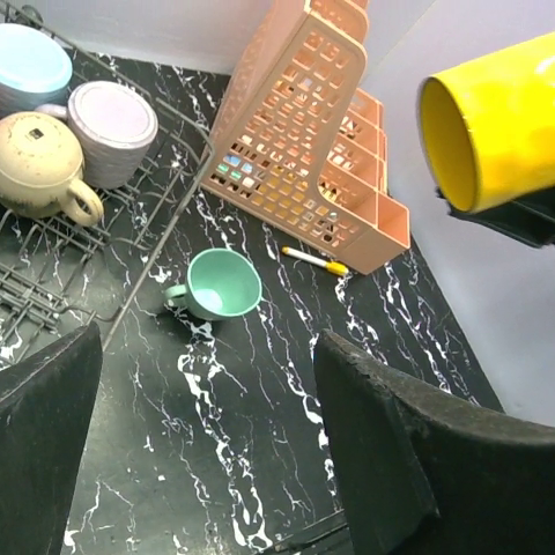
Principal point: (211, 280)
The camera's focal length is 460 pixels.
Give the position of the cream mug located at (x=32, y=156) in the camera frame (x right, y down, z forward), in centimetres.
[-17.1, -11.9, 43.2]
